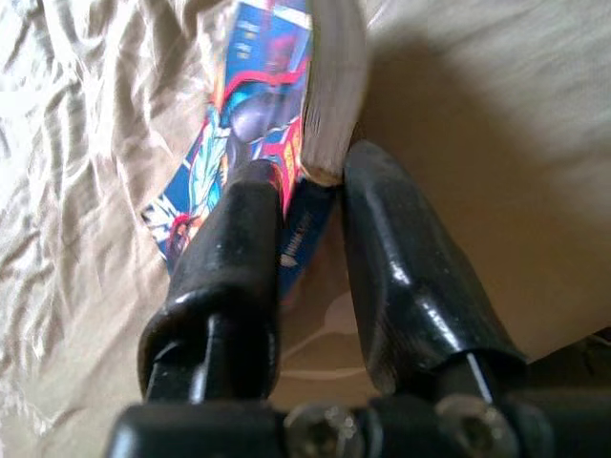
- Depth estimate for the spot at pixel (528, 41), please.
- roughly 14.1 cm
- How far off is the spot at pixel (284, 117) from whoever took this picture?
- roughly 13.4 cm
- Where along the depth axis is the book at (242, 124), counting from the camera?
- roughly 16.8 cm
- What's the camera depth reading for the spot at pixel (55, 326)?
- roughly 36.5 cm
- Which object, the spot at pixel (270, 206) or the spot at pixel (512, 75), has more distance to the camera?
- the spot at pixel (512, 75)
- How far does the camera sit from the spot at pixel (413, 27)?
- roughly 16.0 cm
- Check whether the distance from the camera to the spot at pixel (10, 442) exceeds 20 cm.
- yes
